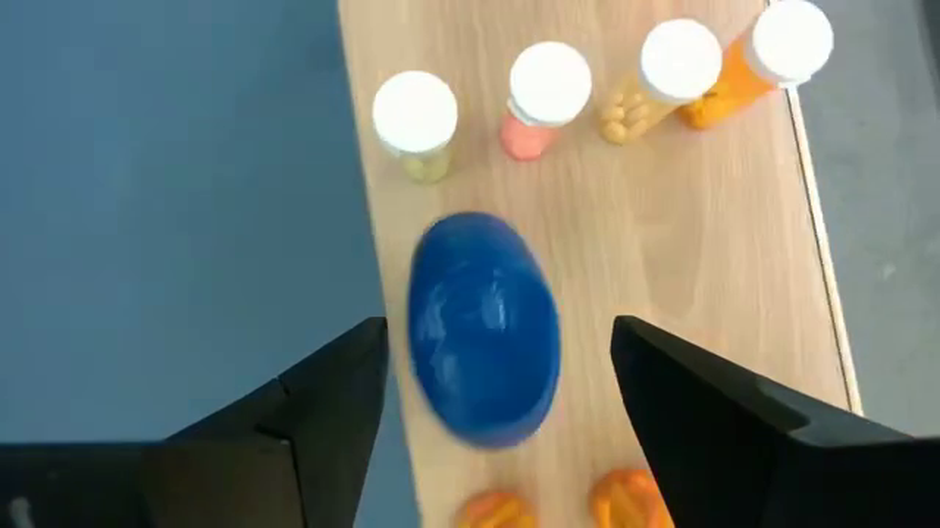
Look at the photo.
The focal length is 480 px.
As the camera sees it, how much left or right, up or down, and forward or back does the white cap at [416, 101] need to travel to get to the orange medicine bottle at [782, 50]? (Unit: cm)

11.8 cm to the right, 1.9 cm up and 0.4 cm forward

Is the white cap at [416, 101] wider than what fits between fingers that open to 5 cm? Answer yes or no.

No

